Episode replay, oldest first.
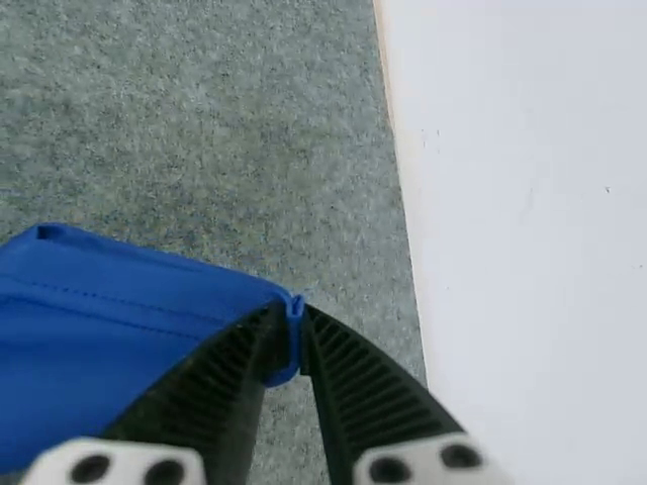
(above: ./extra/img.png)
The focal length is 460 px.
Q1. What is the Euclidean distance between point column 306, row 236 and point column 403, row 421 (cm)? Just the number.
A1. 23.5

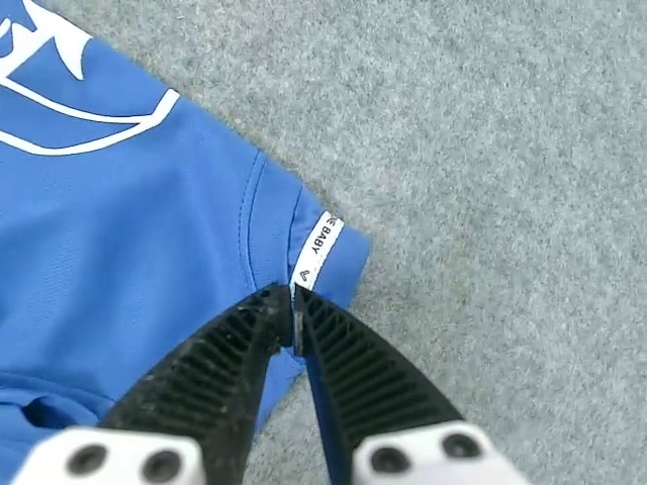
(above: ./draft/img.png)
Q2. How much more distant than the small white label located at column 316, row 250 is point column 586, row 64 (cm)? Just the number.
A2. 9.5

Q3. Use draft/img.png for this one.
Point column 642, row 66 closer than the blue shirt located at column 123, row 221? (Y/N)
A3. N

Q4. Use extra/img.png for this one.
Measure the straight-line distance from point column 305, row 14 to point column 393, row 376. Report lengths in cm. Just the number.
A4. 31.4

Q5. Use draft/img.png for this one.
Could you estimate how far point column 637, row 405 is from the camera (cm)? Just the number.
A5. 29.9

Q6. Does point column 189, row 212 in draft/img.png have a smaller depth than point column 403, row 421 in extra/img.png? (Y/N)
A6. N

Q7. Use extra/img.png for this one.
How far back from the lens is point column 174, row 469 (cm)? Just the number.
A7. 7.4

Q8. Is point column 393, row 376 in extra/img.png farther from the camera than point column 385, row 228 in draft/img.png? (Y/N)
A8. N

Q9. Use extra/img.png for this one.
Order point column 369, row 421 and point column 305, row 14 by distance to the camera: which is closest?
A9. point column 369, row 421

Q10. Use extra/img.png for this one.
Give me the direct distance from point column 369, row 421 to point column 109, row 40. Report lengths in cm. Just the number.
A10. 25.3

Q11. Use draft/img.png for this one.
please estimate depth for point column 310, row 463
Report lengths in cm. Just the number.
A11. 22.8

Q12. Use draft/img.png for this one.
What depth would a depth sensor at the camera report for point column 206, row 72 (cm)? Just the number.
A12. 22.1

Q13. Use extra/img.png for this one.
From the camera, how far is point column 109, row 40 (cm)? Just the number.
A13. 25.4

